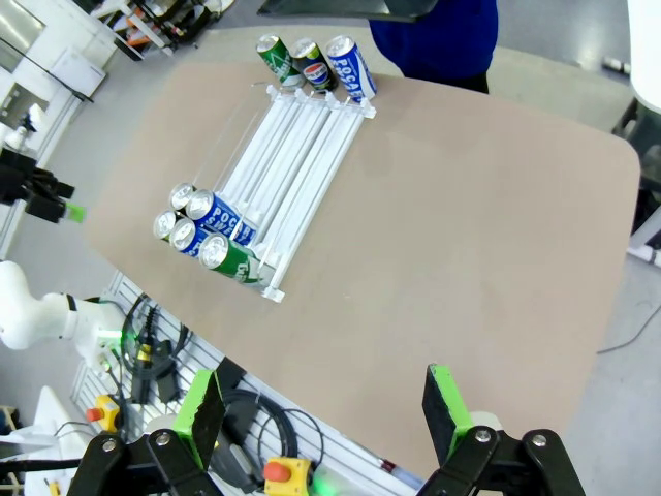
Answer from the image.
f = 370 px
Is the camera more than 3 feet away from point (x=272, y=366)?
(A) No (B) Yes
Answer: A
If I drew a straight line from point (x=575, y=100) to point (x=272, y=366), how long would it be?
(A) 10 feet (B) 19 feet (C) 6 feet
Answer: C
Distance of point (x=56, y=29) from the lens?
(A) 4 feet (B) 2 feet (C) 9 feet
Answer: C
